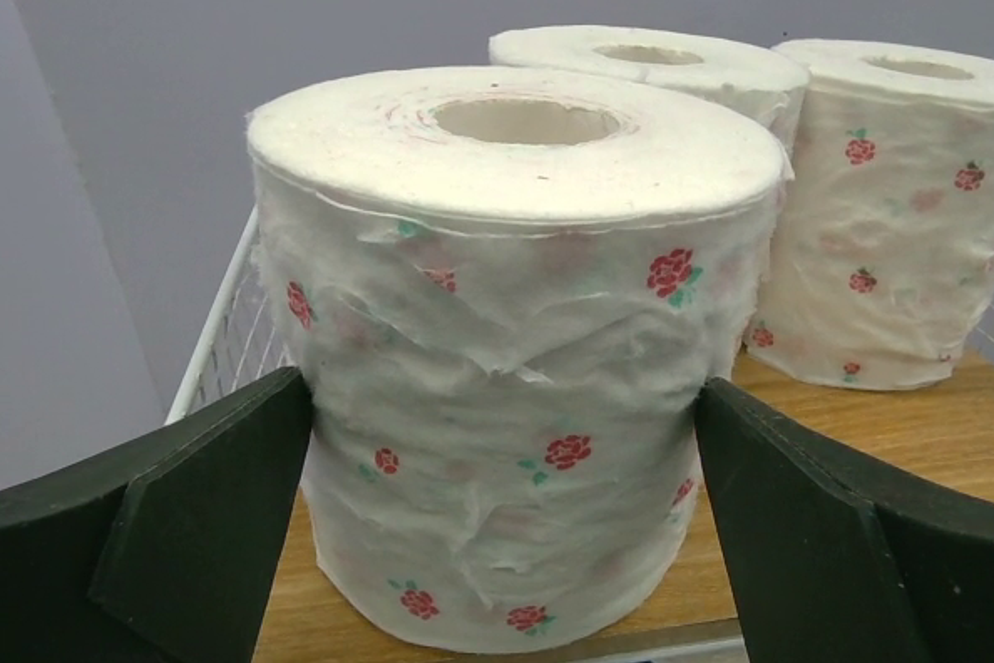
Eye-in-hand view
The top white roll at <599, 149> lies to the gripper's right.
Ignoring sideways offset, the top white roll at <599, 149> is ahead of the fingertips along the approach axis by 2.2 cm.
